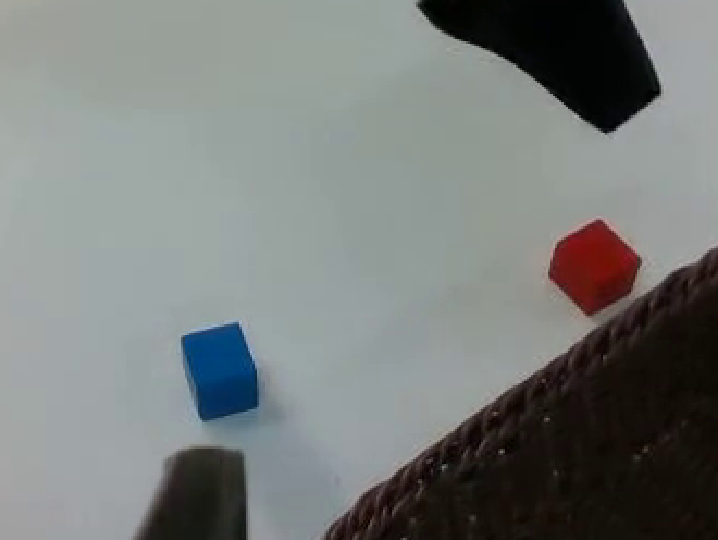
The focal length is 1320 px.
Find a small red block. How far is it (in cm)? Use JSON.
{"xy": [595, 268], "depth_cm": 62.1}
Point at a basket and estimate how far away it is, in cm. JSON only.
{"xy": [584, 523], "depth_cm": 55.2}
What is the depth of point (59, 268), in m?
0.65
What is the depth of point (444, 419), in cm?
60.0
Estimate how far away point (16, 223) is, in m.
0.67
